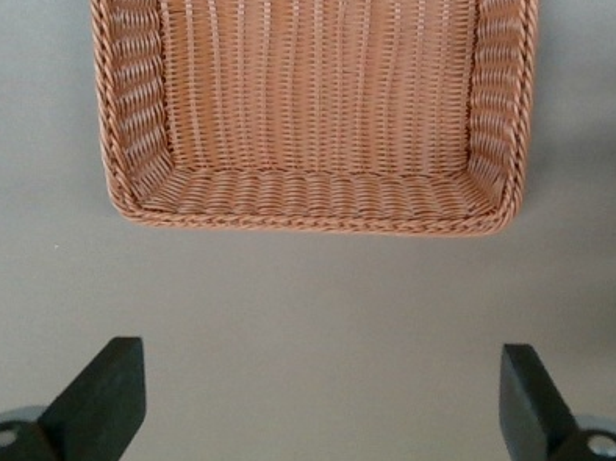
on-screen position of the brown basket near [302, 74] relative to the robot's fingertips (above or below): above
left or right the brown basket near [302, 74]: left
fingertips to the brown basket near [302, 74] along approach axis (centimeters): 37.9
